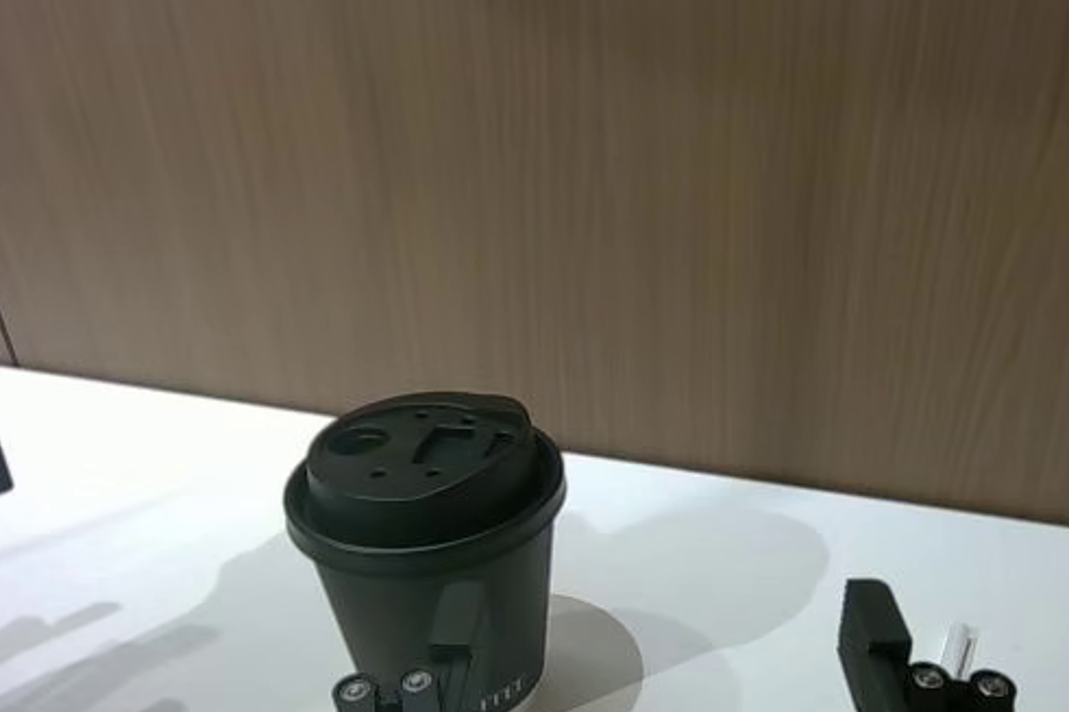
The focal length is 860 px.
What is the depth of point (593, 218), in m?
0.42
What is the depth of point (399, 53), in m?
0.41
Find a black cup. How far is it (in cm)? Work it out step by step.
Position in the image: (421, 495)
Opposite edges: (291, 534), (548, 566)
Size in the image = √((548 - 291)² + (566 - 534)²) = 259 px
Actual size ≈ 7.8 cm
Depth = focal length × actual size / size in the image = 860 × 7.8 / 259 = 25.9 cm
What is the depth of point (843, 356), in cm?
40.9
